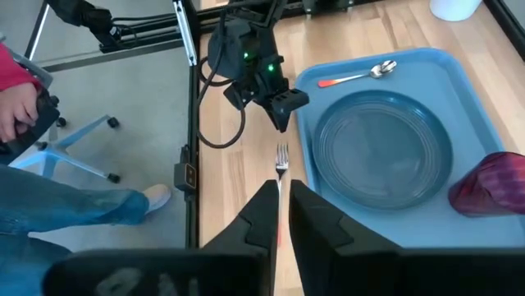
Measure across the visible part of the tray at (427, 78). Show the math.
Actual size ~ 34.8 cm
Edge pixels: (306, 174), (500, 142)
Size in pixels = sqrt((500 - 306)**2 + (174 - 142)**2) = 197 px
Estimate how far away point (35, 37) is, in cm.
229.3
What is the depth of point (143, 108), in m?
1.75
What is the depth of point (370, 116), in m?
0.55
